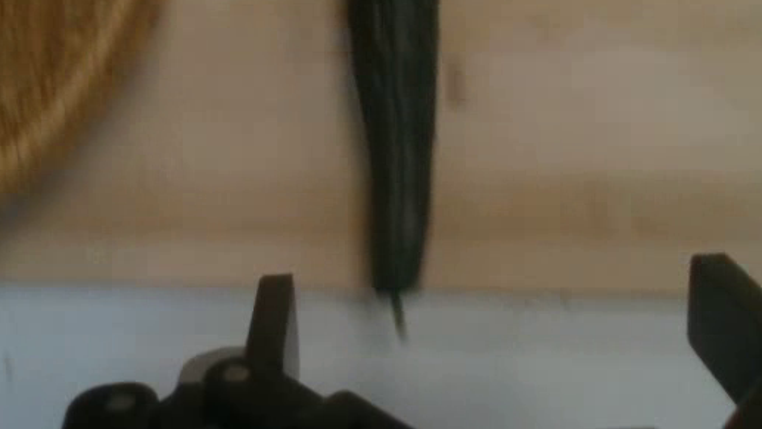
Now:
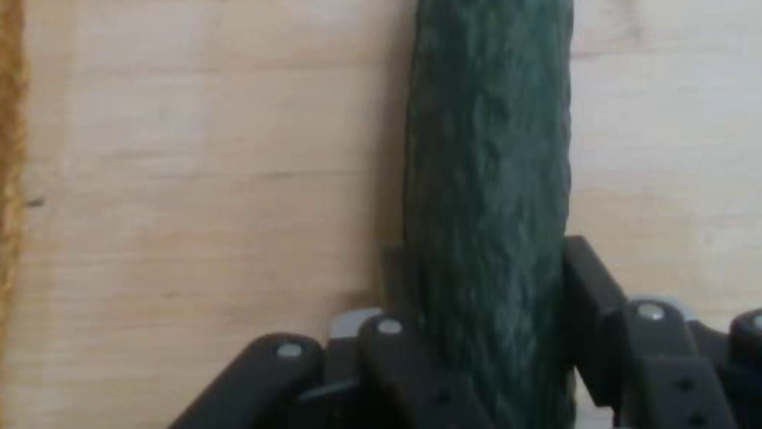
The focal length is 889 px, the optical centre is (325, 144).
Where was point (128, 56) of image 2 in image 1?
out of view
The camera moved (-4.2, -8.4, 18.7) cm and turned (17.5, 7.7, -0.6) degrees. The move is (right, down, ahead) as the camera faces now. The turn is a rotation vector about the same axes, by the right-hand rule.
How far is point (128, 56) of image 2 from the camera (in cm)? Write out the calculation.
Match in image 1: out of view, so can't triangulate
Depth ≈ 25.3 cm
